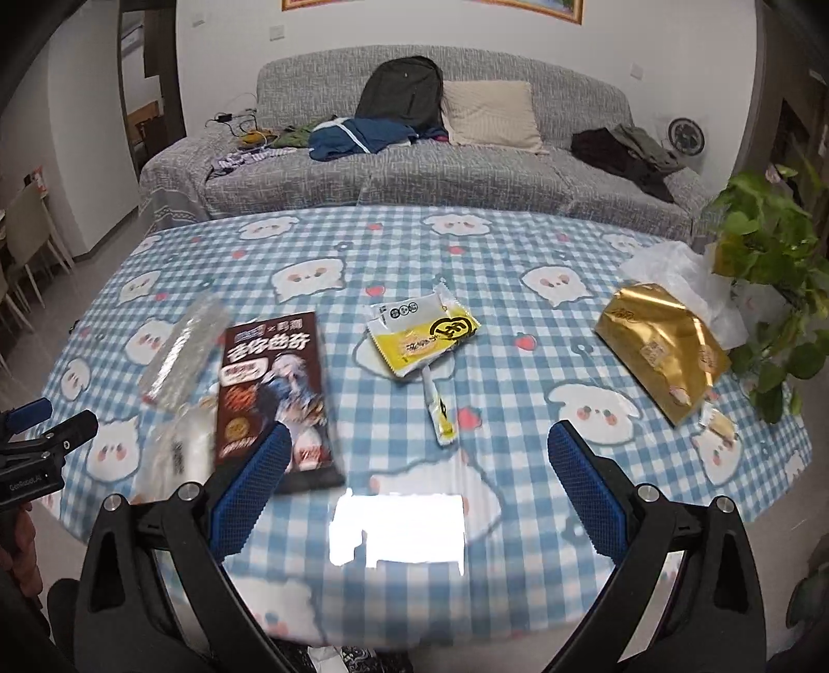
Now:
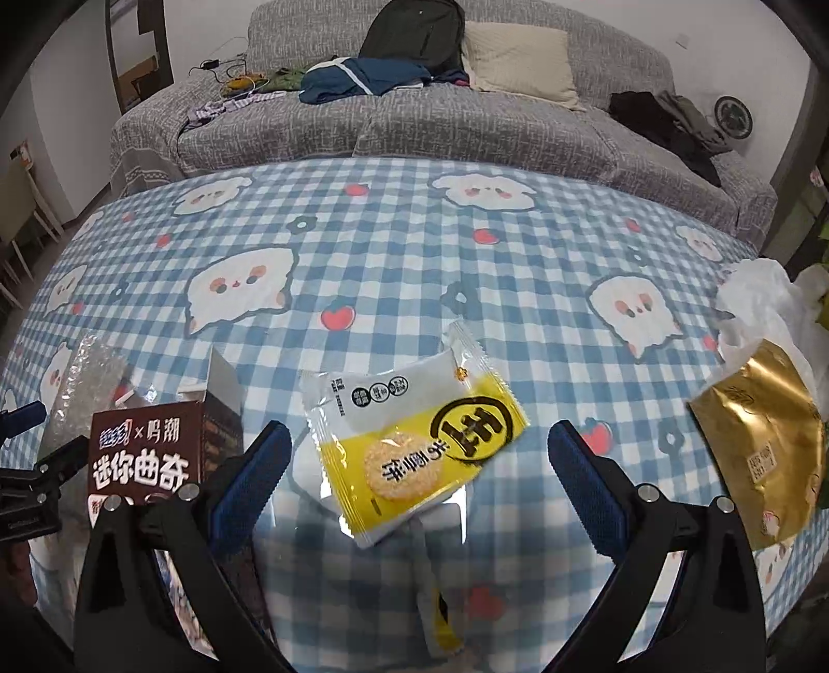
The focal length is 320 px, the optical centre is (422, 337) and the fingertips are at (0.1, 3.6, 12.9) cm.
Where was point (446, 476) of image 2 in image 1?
[439, 345]
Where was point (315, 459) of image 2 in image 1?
[371, 347]
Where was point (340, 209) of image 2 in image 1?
[366, 238]
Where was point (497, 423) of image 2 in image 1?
[464, 325]
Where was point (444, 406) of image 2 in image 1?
[436, 321]
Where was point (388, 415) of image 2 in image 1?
[408, 323]
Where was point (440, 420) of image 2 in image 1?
[434, 327]
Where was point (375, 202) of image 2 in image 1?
[388, 233]
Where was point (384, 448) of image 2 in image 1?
[406, 339]
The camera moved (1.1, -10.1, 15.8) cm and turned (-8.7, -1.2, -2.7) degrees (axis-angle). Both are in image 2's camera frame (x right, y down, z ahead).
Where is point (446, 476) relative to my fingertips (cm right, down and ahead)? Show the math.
Same point in image 1: (439, 345)
Lens distortion: small
With the camera's turn undone = (439, 345) rotated by (8.7, 1.2, 2.7) degrees = (447, 297)
Shift in y = 297 - 476 = -179 px
Pixels from centre = 297 - 337 = -40 px
Depth = (focal length · move down - pixels from centre · move ahead) / shift = (320 · (-10.1) - (-40) · 15.8) / (-179) = (-3232 - (-632)) / (-179) = -2600 / (-179) = 14.5 cm
Right of the camera ≈ 1.2 cm
Down from the camera ≈ 6.8 cm
Offset = (right, down, depth) - fingertips = (1.2, 6.8, 14.5) - (0.1, 3.6, 12.9) = (1.1, 3.2, 1.6) cm
If I closed now, would that point be between the fingertips? no
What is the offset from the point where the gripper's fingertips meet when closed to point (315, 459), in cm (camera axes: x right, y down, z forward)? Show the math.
Same point in image 1: (371, 347)
Lens distortion: small
With the camera's turn undone = (371, 347) rotated by (8.7, 1.2, 2.7) degrees = (378, 296)
Shift in y = 296 - 459 = -163 px
Pixels from centre = 296 - 337 = -41 px
Depth = (focal length · move down - pixels from centre · move ahead) / shift = (320 · (-10.1) - (-41) · 15.8) / (-163) = (-3232 - (-647.8)) / (-163) = -2584.2 / (-163) = 15.9 cm
Right of the camera ≈ -5.8 cm
Down from the camera ≈ 6.7 cm
Offset = (right, down, depth) - fingertips = (-5.8, 6.7, 15.9) - (0.1, 3.6, 12.9) = (-5.9, 3.1, 3.0) cm
If I closed now, would that point be between the fingertips? no
